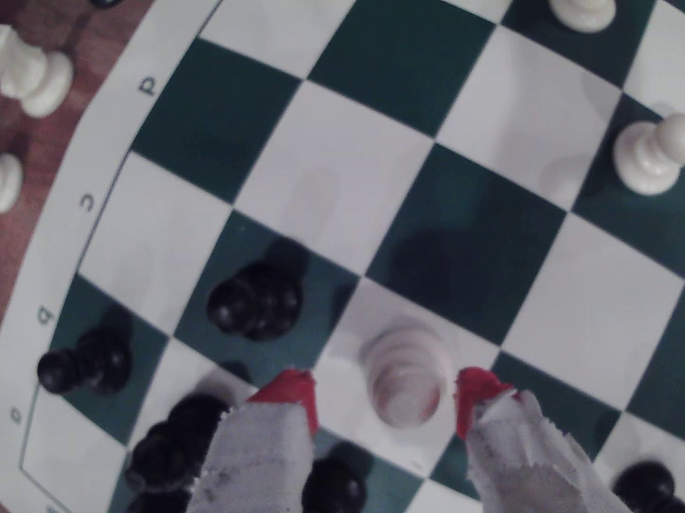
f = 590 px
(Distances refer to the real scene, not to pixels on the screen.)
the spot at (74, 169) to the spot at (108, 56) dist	4 cm.
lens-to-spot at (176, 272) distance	15 cm.
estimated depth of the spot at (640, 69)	13 cm.
